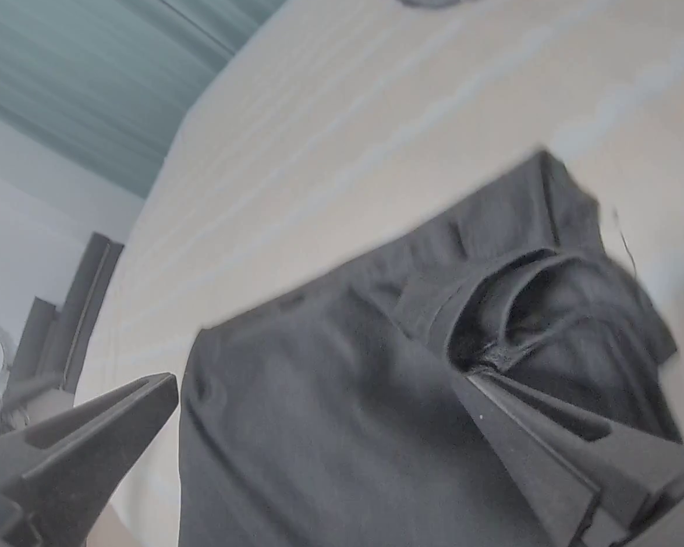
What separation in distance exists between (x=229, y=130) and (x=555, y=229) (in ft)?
1.827

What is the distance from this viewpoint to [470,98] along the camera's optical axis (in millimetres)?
165

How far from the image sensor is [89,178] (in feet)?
5.987

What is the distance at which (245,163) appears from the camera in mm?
377

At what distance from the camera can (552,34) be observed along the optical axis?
0.133 metres

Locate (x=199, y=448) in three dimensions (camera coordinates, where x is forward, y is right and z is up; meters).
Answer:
(0.206, -0.106, -0.140)

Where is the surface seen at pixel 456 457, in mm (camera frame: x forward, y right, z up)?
(105, 44, -69)

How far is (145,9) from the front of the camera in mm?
906

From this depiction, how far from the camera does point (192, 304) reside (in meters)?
0.325

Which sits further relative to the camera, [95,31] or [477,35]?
[95,31]

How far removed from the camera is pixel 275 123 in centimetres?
36.0

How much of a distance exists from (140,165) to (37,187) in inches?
33.21

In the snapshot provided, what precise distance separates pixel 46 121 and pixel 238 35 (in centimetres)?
161.6

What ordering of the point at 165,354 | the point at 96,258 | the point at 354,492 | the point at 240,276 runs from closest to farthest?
the point at 354,492
the point at 240,276
the point at 165,354
the point at 96,258

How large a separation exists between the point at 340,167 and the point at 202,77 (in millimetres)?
1605

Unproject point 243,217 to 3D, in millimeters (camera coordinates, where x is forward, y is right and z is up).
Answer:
(317, -109, 60)

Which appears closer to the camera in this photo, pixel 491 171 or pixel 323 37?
pixel 491 171

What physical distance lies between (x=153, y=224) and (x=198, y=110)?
0.601 m

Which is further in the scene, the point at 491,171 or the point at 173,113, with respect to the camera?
the point at 173,113

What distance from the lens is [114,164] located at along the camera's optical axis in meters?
1.791

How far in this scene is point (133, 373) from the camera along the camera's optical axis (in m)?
0.397

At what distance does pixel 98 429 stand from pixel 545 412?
0.345ft

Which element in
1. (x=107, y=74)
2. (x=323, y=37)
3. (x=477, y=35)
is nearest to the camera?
(x=477, y=35)
